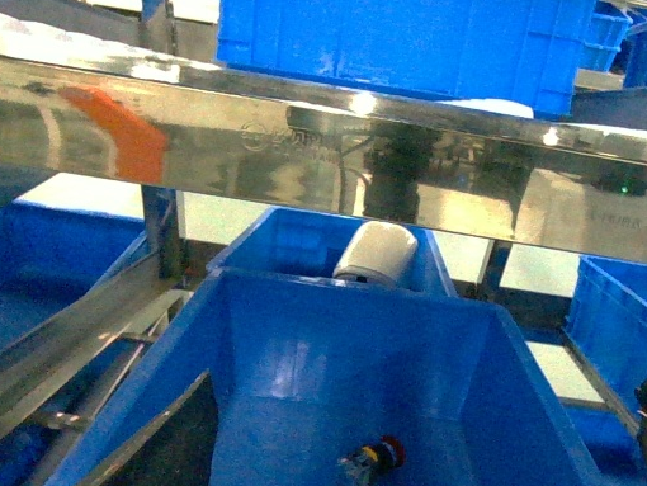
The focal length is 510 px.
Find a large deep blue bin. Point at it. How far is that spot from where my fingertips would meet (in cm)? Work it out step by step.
Where the fingertips would meet: pixel (423, 407), depth: about 10.0 cm
Large deep blue bin: pixel (434, 37), depth: about 56.9 cm
Forward = object depth - fingertip depth = 56.9 - 10.0 = 46.9 cm
Right of the fingertips: about 5.3 cm
Down from the fingertips: about -30.7 cm
Straight-line distance = sqrt(forward^2 + right^2 + down^2) = sqrt(46.9^2 + 5.3^2 + (-30.7)^2) = 56.3 cm
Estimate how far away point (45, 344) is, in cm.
66.9
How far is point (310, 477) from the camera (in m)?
0.55
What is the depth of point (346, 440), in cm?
61.4
